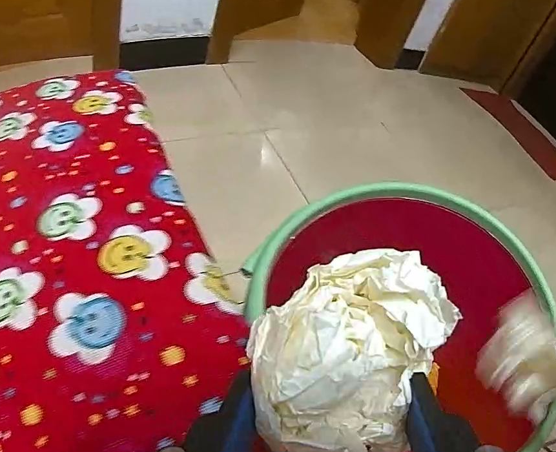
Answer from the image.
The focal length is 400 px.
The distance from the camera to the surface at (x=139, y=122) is 28.2 cm.
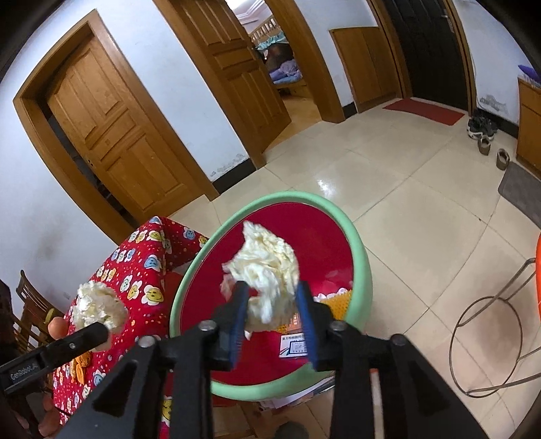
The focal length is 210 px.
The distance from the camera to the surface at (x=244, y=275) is 12.2 cm.
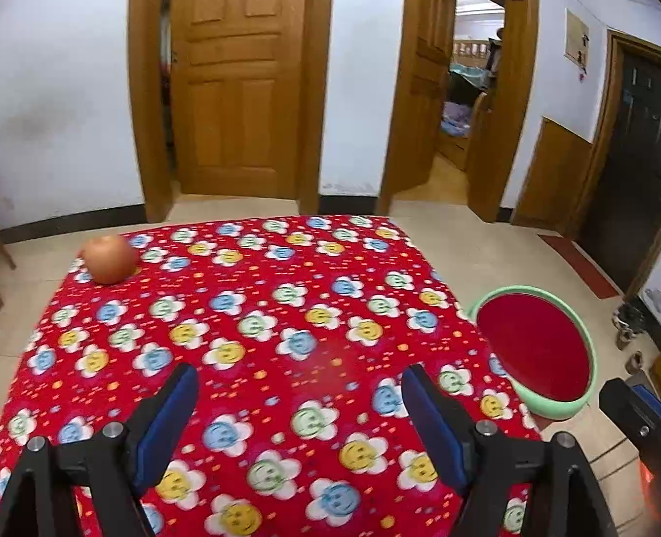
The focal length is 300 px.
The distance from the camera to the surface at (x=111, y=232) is 139.7 cm.
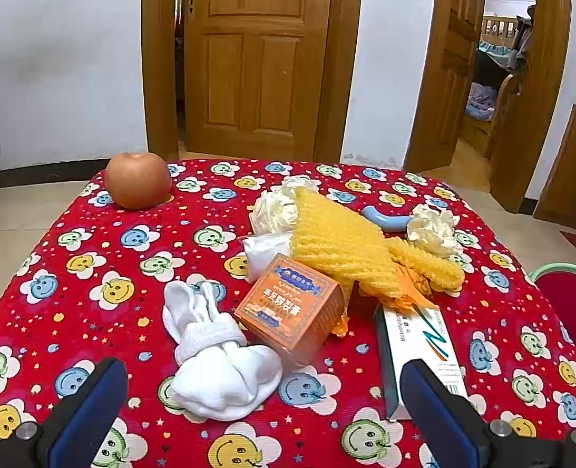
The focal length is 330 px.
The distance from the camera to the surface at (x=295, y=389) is 18.0 cm.
